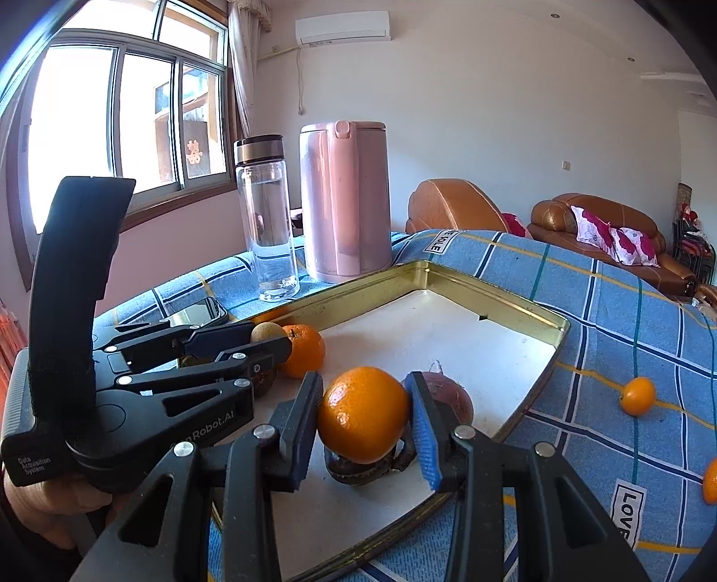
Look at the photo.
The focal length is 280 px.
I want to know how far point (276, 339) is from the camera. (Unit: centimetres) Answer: 16.3
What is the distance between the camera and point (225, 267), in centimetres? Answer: 39.5
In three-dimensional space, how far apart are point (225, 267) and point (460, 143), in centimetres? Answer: 234.3
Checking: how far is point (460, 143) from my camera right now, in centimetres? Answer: 196.8
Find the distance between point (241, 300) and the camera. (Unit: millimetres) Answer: 360
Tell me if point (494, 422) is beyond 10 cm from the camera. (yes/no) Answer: Yes.
